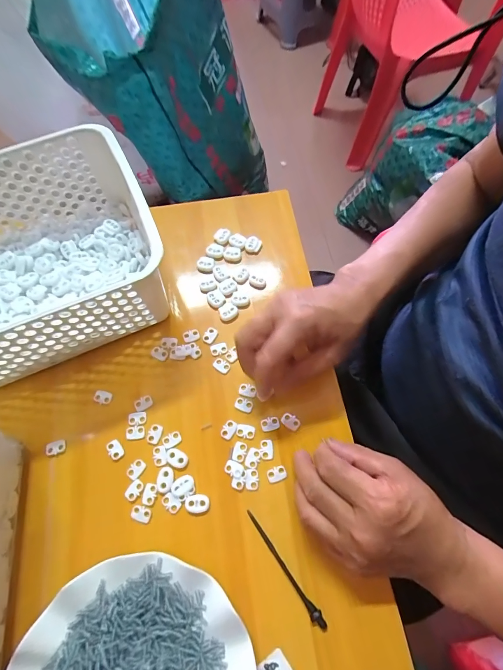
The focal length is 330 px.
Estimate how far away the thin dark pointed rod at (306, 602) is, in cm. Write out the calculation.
Edges: (251, 512), (322, 630)
True size: about 12.1 cm
Size in the image = sqrt((322 - 251)^2 + (630 - 512)^2) = 138 px
Distance = focal length * true size / size in the image = 330 * 12.1 / 138 = 28.9 cm
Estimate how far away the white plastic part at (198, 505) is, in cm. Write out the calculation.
Edges: (184, 504), (209, 504)
True size: about 2.4 cm
Size in the image = 209 - 184 = 25 px
Distance = focal length * true size / size in the image = 330 * 2.4 / 25 = 31.7 cm
